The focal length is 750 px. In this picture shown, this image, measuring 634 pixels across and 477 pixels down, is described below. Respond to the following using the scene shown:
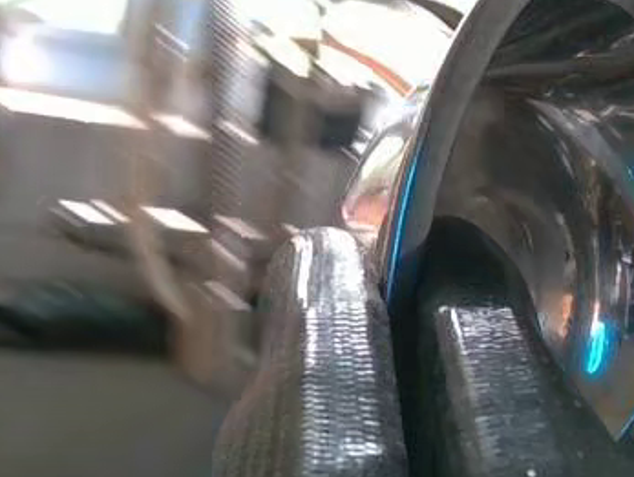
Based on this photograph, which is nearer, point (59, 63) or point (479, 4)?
point (479, 4)

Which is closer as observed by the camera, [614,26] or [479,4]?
[479,4]

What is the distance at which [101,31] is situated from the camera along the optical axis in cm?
47.7

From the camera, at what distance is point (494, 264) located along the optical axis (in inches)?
3.25

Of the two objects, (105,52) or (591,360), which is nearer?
(591,360)

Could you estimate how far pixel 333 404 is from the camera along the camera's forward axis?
6.2 centimetres

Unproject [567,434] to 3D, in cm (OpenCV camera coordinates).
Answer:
(2.1, 1.7, 6.2)

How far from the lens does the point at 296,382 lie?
6.4cm

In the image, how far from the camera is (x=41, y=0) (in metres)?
0.45

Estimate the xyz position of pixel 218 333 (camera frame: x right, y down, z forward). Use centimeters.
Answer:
(-3.8, 3.6, 27.9)

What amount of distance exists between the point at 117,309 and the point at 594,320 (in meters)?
0.34

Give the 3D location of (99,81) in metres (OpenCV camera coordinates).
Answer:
(-0.151, -0.110, 0.505)

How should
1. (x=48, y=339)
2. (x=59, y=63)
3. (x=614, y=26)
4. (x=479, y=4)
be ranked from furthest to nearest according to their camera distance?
(x=59, y=63)
(x=48, y=339)
(x=614, y=26)
(x=479, y=4)

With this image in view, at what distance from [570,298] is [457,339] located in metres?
0.11

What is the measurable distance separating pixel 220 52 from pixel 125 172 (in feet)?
0.43

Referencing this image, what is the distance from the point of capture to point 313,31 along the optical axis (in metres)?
0.45

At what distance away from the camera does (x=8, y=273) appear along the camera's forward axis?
1.558 ft

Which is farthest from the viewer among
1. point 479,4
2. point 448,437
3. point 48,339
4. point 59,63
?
point 59,63

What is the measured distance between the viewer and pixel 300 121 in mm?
461

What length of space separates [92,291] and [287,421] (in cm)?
41.9

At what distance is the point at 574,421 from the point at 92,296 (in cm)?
42.3

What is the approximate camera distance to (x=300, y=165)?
46.5 cm
